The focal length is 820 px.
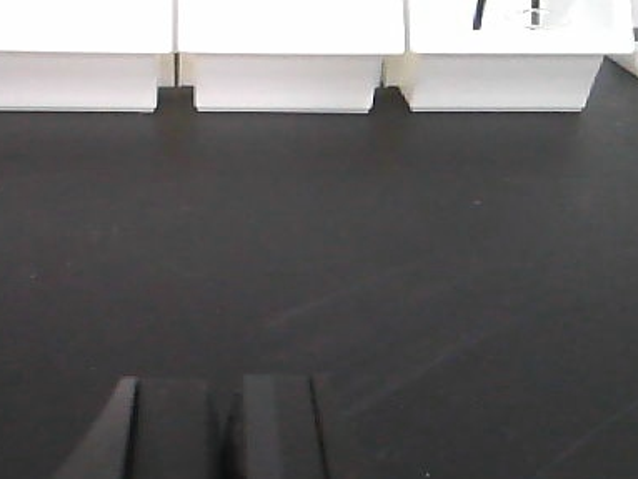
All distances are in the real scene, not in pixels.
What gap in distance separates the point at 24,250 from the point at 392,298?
0.19 metres

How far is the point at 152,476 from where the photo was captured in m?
0.09

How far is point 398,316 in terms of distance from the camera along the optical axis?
39.4 cm

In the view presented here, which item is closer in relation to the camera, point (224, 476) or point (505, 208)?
point (224, 476)

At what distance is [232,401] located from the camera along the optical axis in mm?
332

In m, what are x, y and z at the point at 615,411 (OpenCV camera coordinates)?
(0.119, 0.070, 0.352)

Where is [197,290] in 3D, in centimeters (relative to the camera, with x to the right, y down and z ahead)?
(-5.9, 2.5, 39.8)

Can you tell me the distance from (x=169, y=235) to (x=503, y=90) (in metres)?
0.29

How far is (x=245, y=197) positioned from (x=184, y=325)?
12.9 centimetres

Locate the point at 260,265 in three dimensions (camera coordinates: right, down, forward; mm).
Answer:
(-30, 13, 422)

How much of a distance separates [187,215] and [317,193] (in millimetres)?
83

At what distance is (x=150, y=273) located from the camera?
405mm

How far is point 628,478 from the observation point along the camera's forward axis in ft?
1.05

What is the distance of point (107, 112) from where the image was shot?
0.57 metres

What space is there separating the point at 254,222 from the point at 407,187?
10.6cm

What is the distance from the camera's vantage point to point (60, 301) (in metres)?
0.38

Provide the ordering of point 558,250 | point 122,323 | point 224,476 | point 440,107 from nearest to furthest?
point 224,476, point 122,323, point 558,250, point 440,107

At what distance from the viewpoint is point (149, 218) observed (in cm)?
45.2

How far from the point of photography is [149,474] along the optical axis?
0.289ft

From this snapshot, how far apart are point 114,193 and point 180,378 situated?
169mm

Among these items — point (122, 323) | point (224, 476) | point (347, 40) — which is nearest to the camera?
point (224, 476)

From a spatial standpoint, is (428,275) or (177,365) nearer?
(177,365)
